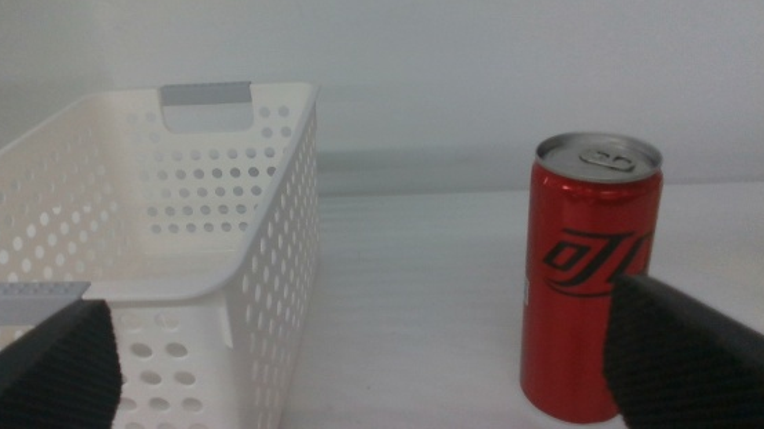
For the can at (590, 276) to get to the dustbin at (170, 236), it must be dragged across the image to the left.
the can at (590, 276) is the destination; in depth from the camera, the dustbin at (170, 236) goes closer
